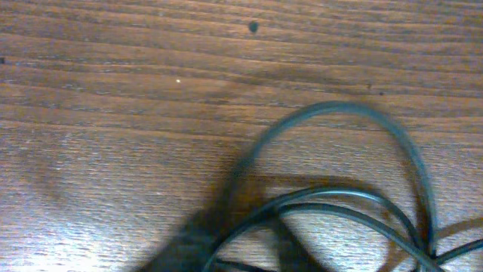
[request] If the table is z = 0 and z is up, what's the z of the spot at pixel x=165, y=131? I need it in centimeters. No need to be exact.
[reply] 0
